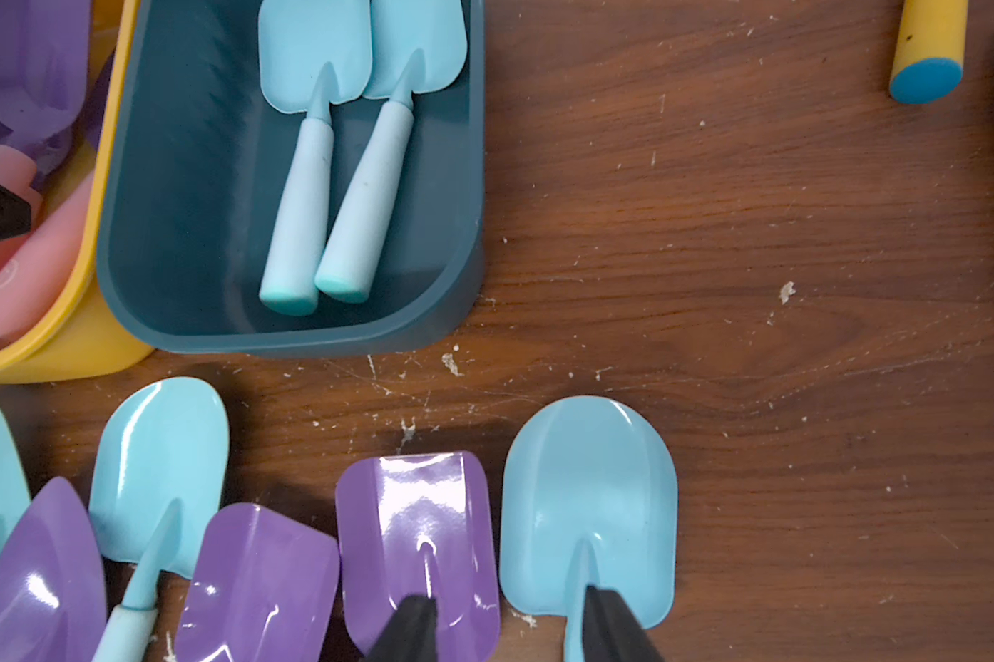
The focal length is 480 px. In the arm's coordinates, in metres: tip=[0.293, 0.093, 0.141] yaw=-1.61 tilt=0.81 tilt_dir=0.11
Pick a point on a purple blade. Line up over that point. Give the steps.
Purple blade: pixel (416, 534)
Spot straight below the gripper: (543, 572)
Error right in the image ≈ -0.055 m
Error up in the image ≈ 0.014 m
Image right, in the arm's axes = (cos(yaw), sin(yaw)) = (cos(-1.61), sin(-1.61)) = (-0.039, -0.999)
Image up, in the arm's axes = (-sin(yaw), cos(yaw)) = (0.999, -0.039)
Move = error right × image right + error up × image up = -0.055 × (-0.039, -0.999) + 0.014 × (0.999, -0.039) = (0.016, 0.054) m
Target = tip + move = (0.293, 0.093) + (0.016, 0.054) = (0.309, 0.147) m
Distance to move = √(0.016² + 0.054²) = 0.056 m
Lined up to begin with (within 0.02 m)? 0.056 ≥ 0.02, so no
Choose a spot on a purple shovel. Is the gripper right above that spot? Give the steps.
Purple shovel: pixel (40, 621)
Spot straight below the gripper: (543, 572)
Error right in the image ≈ -0.245 m
Error up in the image ≈ -0.026 m
Image right, in the arm's axes = (cos(yaw), sin(yaw)) = (cos(-1.61), sin(-1.61)) = (-0.039, -0.999)
Image up, in the arm's axes = (-sin(yaw), cos(yaw)) = (0.999, -0.039)
Move = error right × image right + error up × image up = -0.245 × (-0.039, -0.999) + (-0.026) × (0.999, -0.039) = (-0.016, 0.246) m
Target = tip + move = (0.293, 0.093) + (-0.016, 0.246) = (0.277, 0.339) m
Distance to move = √((-0.016)² + 0.246²) = 0.247 m
Lined up (within 0.02 m)? 0.247 ≥ 0.02, so no
